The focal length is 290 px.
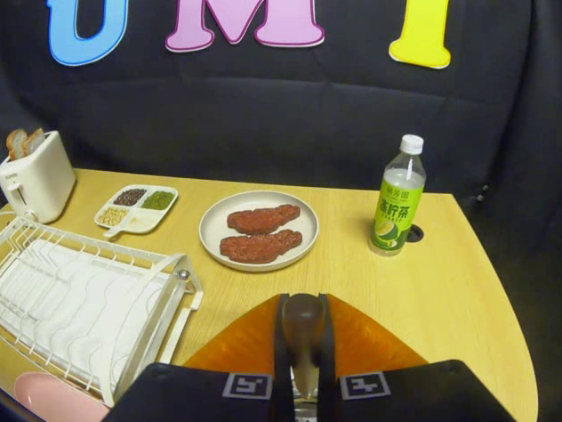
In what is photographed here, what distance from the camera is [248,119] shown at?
0.597 m

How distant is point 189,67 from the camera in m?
0.525

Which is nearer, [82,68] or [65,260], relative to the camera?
[65,260]

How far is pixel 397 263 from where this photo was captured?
0.400 m

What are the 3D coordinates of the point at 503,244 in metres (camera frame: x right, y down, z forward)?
(0.643, 0.135, 0.666)

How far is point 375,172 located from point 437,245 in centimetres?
30.0

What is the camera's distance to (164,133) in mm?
629

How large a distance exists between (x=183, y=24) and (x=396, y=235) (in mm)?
610

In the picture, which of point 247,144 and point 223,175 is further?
point 223,175

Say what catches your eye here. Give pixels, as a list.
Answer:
- spoon (303,325)

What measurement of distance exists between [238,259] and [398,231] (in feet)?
0.754

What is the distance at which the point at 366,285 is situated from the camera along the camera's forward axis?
1.218ft

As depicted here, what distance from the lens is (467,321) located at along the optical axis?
11.72 inches

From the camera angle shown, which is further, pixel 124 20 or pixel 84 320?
pixel 124 20

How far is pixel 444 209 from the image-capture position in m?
0.492

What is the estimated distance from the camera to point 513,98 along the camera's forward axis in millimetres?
524

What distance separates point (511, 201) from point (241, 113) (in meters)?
0.761

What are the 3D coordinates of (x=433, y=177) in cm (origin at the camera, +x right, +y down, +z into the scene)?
(39.5, -9.2, 67.8)
